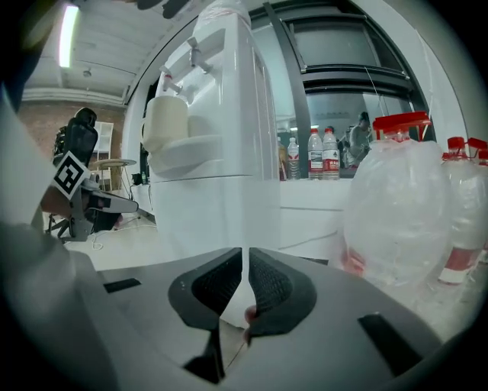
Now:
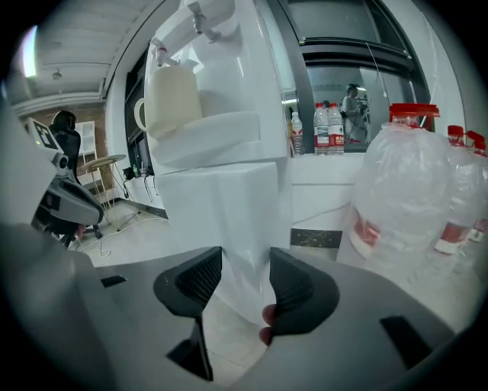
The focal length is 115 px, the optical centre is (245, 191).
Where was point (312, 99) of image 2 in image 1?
[309, 126]
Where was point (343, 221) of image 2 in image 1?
[330, 250]
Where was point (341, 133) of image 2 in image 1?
[336, 158]
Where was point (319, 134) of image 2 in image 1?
[312, 159]
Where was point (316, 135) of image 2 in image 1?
[310, 160]
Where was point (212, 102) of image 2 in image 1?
[196, 126]
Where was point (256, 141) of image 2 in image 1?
[219, 160]
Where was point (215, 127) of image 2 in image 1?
[188, 146]
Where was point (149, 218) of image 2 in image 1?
[146, 225]
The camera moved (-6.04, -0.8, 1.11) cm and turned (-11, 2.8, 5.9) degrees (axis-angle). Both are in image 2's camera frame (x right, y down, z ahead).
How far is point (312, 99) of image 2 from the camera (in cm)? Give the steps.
In image 1: (309, 126)
Lens distortion: too large to triangulate
Depth by eye ≈ 44.6 cm
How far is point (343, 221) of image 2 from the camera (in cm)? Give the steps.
In image 1: (330, 250)
Lens distortion: too large to triangulate
Depth by eye ≈ 35.2 cm
